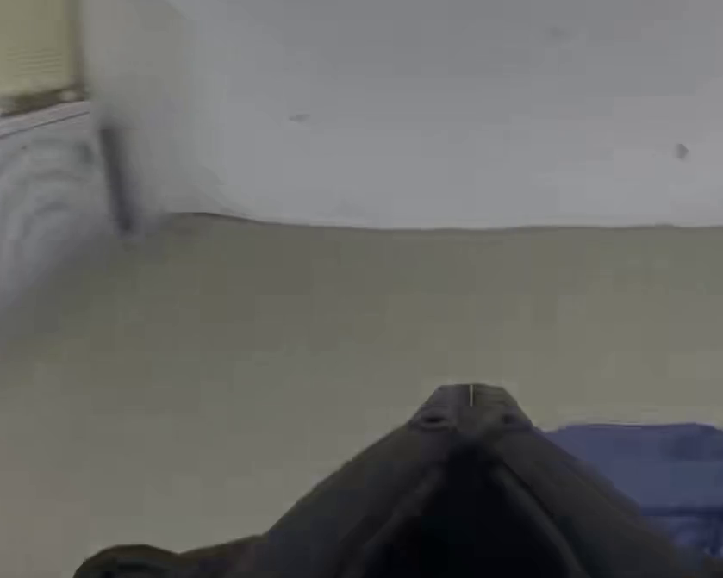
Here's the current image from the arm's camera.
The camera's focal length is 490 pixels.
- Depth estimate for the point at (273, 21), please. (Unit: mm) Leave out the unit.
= 1111
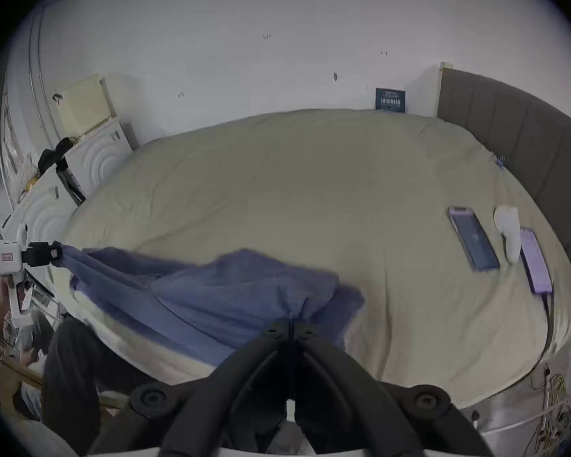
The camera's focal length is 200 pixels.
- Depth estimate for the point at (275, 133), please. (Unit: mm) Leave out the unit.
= 679
